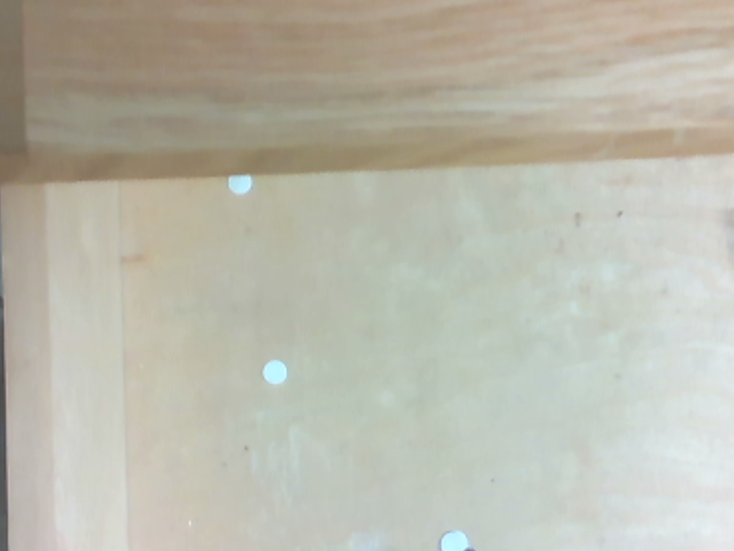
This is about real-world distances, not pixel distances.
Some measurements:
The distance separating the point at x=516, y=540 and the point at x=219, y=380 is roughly 4.4 in.
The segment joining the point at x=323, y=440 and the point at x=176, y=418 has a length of 2.0 in.
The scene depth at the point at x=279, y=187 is 16.0 in.
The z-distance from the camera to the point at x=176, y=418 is 15.9 in.
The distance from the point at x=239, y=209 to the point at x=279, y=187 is 0.6 in.
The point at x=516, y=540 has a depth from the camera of 15.7 in.
